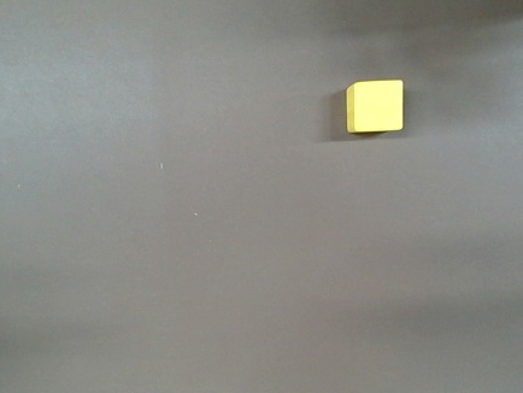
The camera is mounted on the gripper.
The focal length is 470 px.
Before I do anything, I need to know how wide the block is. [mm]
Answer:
That'd be about 57 millimeters.
